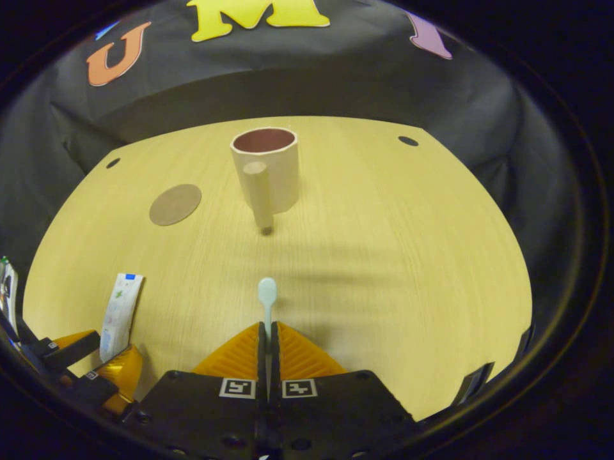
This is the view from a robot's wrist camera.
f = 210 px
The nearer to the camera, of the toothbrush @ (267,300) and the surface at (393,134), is the toothbrush @ (267,300).
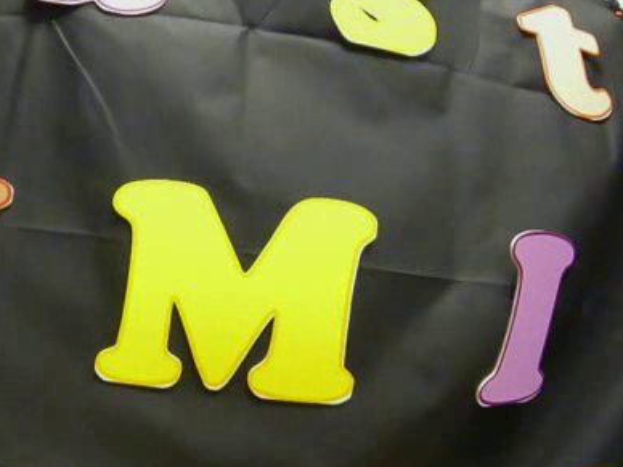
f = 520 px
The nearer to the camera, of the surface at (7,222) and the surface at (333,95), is the surface at (7,222).
